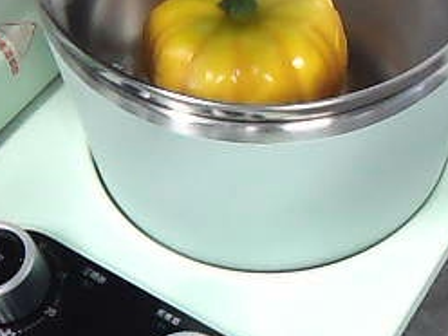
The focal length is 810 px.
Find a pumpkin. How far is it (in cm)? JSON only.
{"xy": [244, 29], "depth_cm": 30.9}
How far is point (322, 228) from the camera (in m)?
0.296
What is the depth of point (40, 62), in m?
0.343
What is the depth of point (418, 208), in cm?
32.7
